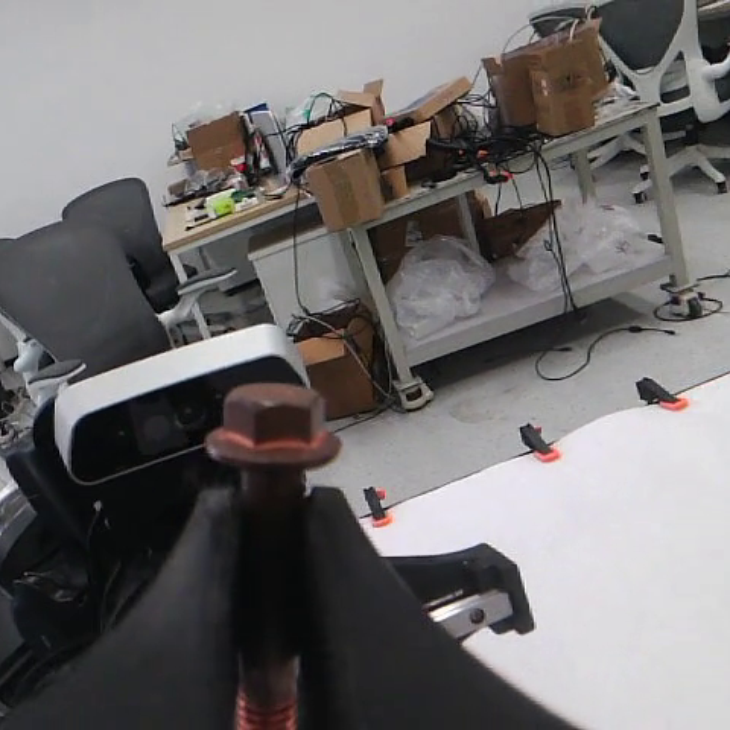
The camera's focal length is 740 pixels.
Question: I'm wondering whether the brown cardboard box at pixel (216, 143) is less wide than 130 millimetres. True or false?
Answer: false

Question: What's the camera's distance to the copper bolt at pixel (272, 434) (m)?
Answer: 0.101 metres

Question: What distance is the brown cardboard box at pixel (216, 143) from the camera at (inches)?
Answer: 140.0 inches

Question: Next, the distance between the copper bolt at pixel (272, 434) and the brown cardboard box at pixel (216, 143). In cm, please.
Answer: 358.1 centimetres

